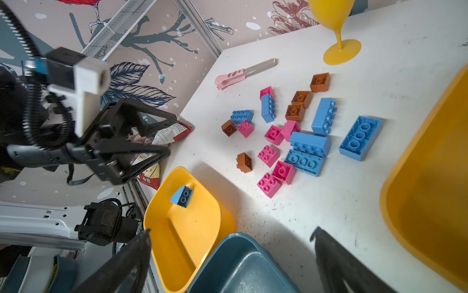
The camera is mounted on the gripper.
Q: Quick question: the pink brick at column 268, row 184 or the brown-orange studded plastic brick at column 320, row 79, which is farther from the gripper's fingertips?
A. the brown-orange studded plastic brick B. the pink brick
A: A
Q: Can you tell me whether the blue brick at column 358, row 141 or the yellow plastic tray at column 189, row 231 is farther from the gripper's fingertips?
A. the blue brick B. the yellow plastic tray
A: B
